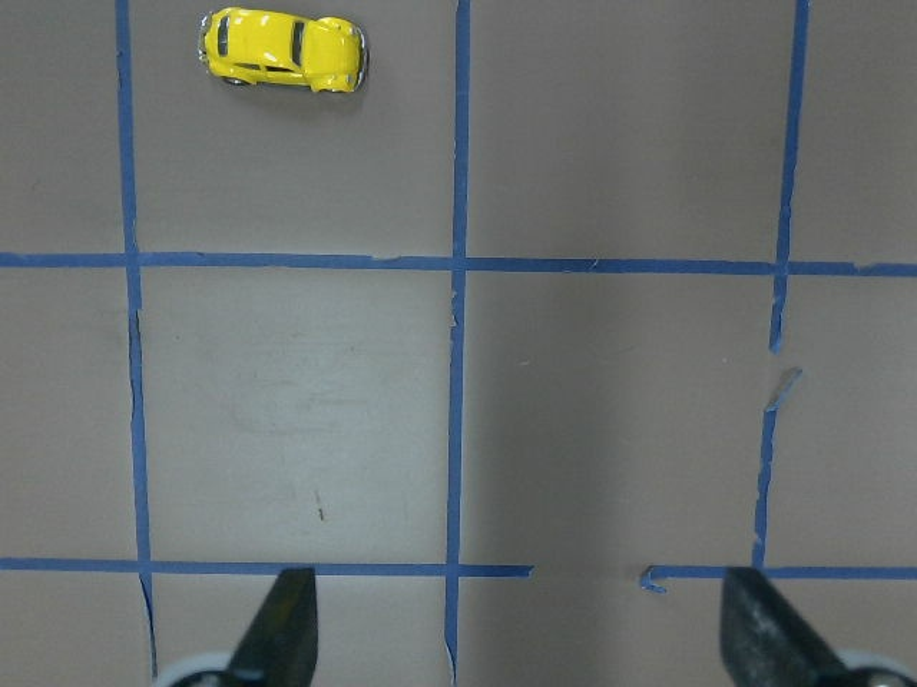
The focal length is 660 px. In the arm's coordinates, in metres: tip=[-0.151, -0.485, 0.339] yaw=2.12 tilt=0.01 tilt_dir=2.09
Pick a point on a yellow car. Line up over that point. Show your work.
Yellow car: at (247, 46)
Going straight down, the gripper lands at: (475, 373)
Gap right in the picture ≈ -0.151 m
Gap up in the picture ≈ 0.230 m
Picture right, in the arm's axes = (cos(yaw), sin(yaw)) = (cos(2.12), sin(2.12)) = (-0.522, 0.853)
Picture up, in the arm's axes = (-sin(yaw), cos(yaw)) = (-0.853, -0.522)
Move = gap right × picture right + gap up × picture up = -0.151 × (-0.522, 0.853) + 0.230 × (-0.853, -0.522) = (-0.117, -0.249) m
New position = tip + move = (-0.151, -0.485) + (-0.117, -0.249) = (-0.268, -0.734) m
Distance to move = √((-0.117)² + (-0.249)²) = 0.275 m
Lined up already (within 0.02 m)? 0.275 ≥ 0.02, so no
